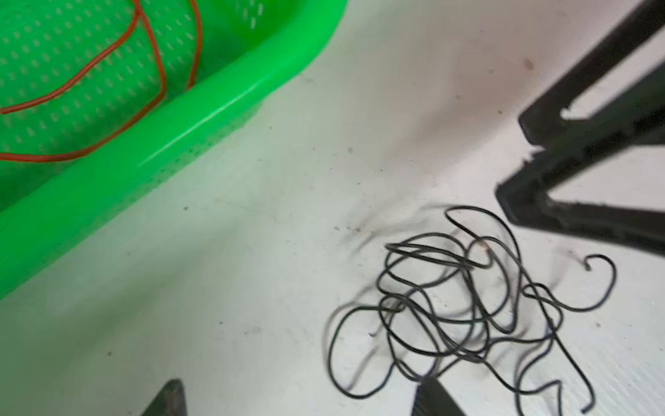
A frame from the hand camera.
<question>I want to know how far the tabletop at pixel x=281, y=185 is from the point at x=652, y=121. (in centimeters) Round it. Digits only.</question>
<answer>16</answer>
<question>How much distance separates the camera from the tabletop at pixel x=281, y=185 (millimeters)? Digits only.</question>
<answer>227</answer>
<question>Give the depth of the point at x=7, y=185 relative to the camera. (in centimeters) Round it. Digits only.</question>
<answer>20</answer>
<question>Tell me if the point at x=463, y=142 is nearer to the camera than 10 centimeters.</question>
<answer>no</answer>
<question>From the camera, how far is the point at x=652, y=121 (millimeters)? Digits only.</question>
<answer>125</answer>
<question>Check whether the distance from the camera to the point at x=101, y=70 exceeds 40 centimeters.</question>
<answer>no</answer>
